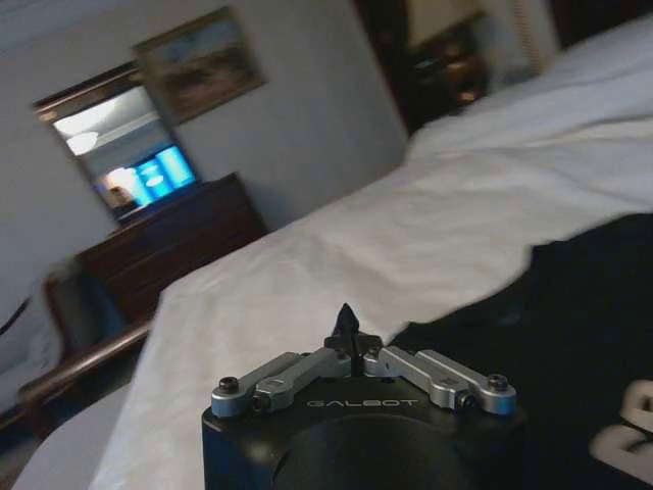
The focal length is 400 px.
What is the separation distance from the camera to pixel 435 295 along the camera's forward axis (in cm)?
50.4

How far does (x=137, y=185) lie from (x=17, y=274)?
40.29 inches

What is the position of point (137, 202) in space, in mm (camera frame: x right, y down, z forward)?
(-1419, -357, 2975)

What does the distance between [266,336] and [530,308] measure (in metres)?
0.383

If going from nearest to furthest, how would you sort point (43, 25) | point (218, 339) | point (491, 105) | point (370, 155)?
1. point (218, 339)
2. point (491, 105)
3. point (43, 25)
4. point (370, 155)

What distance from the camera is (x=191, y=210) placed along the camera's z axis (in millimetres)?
2679

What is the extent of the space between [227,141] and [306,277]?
2.656 metres

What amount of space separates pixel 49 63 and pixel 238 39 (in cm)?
130.6

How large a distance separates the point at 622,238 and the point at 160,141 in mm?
3092

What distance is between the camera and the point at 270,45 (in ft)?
10.337

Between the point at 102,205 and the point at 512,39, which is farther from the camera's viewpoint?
the point at 102,205

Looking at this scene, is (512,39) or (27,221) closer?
(512,39)

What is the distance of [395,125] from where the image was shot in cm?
354.5

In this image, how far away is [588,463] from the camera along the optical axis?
0.238 metres

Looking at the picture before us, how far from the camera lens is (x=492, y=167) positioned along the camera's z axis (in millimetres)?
819

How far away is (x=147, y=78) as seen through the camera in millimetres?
2911

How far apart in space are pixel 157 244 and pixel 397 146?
2161 mm

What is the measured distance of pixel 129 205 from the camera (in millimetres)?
2959

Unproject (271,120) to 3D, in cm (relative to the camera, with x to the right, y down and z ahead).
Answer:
(-45.4, -104.2, 323.0)

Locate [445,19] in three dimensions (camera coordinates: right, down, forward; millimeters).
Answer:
(610, -1207, 2090)

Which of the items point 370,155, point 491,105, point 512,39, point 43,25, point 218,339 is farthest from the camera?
point 370,155

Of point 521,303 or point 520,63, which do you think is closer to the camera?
point 521,303

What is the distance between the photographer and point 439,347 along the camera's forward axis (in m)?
0.382
